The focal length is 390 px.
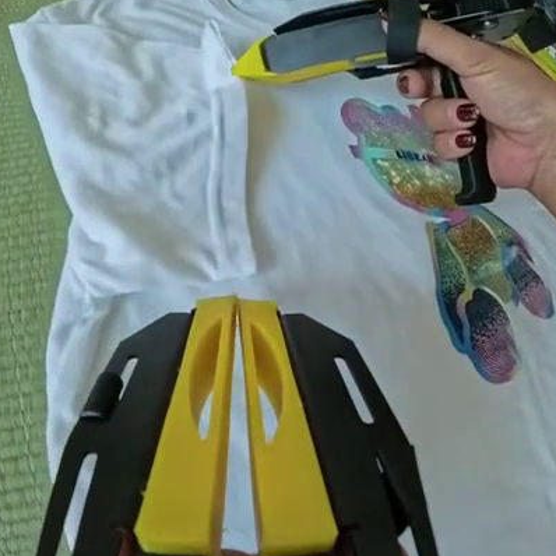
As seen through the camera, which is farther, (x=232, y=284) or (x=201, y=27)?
(x=201, y=27)

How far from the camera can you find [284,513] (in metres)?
0.062

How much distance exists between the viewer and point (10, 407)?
0.469 ft

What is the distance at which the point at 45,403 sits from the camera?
0.149 m

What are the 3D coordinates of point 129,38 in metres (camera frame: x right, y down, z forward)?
(-0.107, -0.183, 0.254)

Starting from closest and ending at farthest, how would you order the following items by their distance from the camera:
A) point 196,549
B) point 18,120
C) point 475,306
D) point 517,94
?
1. point 196,549
2. point 517,94
3. point 18,120
4. point 475,306

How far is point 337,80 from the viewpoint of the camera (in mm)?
307

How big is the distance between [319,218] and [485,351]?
0.136 meters

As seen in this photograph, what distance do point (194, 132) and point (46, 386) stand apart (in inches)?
6.72

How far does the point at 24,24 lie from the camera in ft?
0.760

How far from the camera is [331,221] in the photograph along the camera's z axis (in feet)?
0.787

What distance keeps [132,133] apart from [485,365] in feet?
0.857

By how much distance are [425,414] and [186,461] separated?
0.172m

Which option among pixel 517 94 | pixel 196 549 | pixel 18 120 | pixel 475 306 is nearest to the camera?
pixel 196 549

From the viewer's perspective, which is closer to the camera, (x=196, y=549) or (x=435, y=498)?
(x=196, y=549)

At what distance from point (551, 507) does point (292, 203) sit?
26.2cm

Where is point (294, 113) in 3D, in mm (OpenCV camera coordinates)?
(13, -117, 272)

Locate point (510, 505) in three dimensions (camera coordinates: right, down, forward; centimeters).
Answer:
(14.5, 13.2, 19.2)

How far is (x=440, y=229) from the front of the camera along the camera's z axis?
10.56 inches

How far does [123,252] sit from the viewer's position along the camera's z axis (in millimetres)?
186

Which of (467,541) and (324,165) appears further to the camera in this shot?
(324,165)

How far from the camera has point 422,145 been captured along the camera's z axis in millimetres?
305
